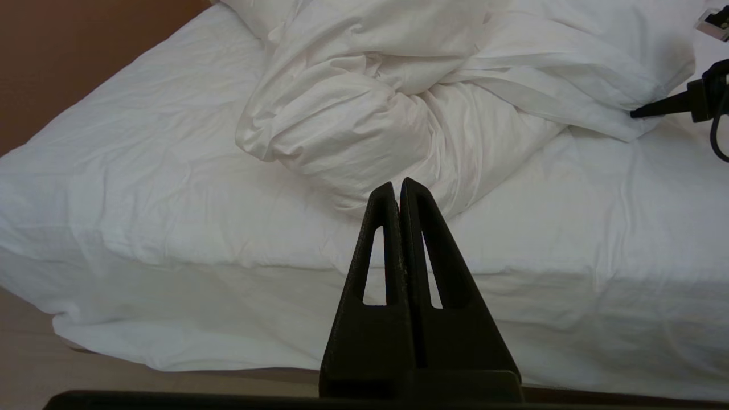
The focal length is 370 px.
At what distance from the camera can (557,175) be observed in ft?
1.590

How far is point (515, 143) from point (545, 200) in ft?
0.261

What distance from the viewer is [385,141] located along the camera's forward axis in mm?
368

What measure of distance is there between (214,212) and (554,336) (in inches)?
18.53

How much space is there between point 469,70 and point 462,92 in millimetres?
30

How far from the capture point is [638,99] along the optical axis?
0.492 m

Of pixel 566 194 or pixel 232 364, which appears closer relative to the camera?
pixel 566 194

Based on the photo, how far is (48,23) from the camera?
142.2 cm

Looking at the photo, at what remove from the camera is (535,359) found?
1.678 ft

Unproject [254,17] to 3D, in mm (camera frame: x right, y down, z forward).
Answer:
(-257, -453, 871)

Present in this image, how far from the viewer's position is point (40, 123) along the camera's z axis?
141.1cm

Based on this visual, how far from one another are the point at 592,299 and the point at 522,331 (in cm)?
9.4

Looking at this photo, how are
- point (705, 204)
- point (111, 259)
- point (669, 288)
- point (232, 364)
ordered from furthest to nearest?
1. point (232, 364)
2. point (111, 259)
3. point (705, 204)
4. point (669, 288)

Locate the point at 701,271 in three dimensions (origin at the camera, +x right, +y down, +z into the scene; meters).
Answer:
(0.367, 0.067, 0.405)

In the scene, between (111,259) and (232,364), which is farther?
(232,364)

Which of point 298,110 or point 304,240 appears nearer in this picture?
point 298,110

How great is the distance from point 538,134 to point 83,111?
79.0 centimetres

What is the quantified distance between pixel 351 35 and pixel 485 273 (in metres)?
0.300

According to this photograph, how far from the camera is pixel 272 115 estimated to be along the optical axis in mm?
359

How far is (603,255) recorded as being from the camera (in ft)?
1.382

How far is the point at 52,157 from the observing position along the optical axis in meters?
0.591

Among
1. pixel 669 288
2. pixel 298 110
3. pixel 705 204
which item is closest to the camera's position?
pixel 298 110

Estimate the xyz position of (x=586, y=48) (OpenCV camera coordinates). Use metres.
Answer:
(0.283, -0.208, 0.473)
